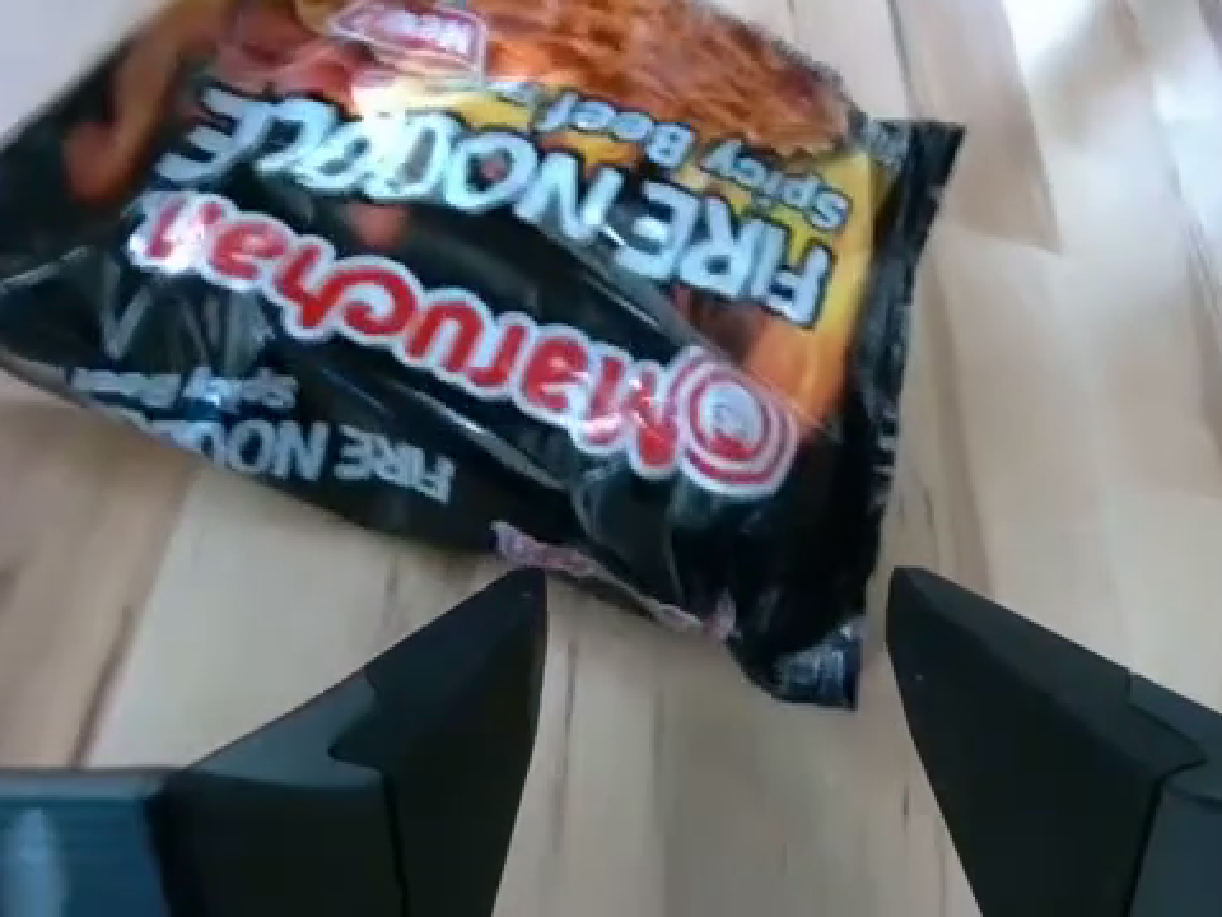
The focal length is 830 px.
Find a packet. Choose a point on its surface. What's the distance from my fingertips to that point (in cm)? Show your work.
Where the fingertips would meet: at (731, 610), depth ≈ 11.0 cm
Packet: at (464, 255), depth ≈ 11.9 cm
Ahead = object depth - fingertip depth = 11.9 - 11.0 = 0.9 cm
Right of the fingertips ≈ -3.8 cm
Down from the fingertips ≈ -4.9 cm
Distance = sqrt(ahead^2 + right^2 + down^2) = sqrt(0.9^2 + (-3.8)^2 + (-4.9)^2) = 6.3 cm
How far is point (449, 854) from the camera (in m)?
0.069
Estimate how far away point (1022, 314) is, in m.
0.197
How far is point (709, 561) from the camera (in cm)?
11.5
